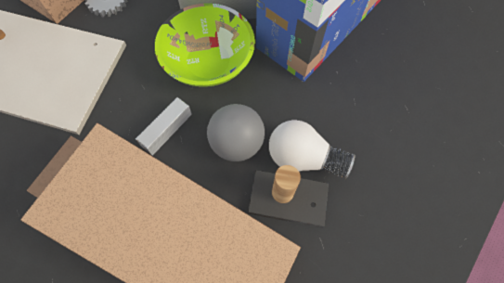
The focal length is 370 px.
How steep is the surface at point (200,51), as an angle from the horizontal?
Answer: approximately 0 deg
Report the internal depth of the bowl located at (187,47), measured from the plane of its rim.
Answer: approximately 3.5 cm
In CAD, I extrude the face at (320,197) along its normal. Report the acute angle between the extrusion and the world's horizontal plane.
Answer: approximately 90 deg
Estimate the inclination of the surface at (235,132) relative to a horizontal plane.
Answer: approximately 22 deg
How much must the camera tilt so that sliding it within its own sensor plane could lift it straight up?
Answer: approximately 69 deg
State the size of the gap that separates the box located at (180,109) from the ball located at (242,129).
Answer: approximately 3.2 cm
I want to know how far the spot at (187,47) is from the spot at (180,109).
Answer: approximately 9.0 cm
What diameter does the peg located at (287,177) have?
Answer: approximately 2.1 cm
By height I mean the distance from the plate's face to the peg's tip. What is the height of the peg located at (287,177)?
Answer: approximately 5.4 cm
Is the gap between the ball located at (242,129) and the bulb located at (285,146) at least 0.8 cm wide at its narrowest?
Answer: no
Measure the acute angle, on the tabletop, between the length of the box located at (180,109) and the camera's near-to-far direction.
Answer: approximately 38 deg
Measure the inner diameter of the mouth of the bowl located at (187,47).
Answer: approximately 9.9 cm
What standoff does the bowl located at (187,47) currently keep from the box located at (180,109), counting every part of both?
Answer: approximately 1.7 cm
